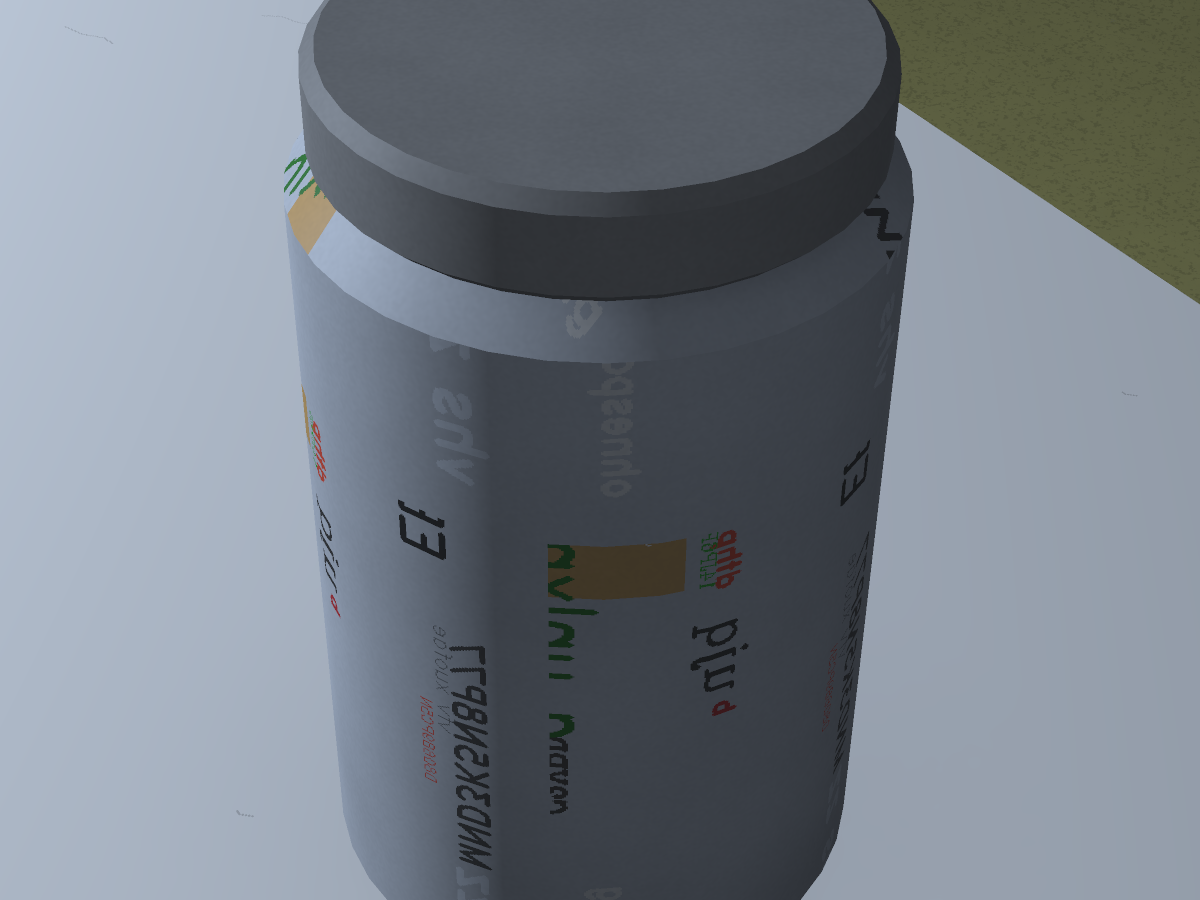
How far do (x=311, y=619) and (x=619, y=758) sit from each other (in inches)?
4.44

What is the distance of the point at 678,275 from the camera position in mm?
256

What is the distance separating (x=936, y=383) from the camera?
17.89 inches

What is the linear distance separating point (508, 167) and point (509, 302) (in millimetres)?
16

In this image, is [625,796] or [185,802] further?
[185,802]

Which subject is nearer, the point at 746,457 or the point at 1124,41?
the point at 746,457

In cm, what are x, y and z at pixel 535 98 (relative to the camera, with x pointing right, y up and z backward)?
(-0.8, 4.2, -26.5)

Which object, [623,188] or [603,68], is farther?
[603,68]

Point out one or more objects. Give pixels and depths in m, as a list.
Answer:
- jar (596, 430): 0.265 m

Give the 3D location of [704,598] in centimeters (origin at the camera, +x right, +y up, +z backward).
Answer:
(1.3, -1.9, -28.6)

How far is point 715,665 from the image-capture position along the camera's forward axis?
295 millimetres

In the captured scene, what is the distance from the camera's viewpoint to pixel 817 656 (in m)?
0.309

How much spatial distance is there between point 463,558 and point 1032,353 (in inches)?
8.31

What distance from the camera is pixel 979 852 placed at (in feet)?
1.182

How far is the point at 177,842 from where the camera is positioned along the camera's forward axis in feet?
1.183

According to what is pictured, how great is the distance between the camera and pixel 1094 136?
78.03 inches

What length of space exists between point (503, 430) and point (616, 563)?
2.4cm

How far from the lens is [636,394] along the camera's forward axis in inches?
10.32
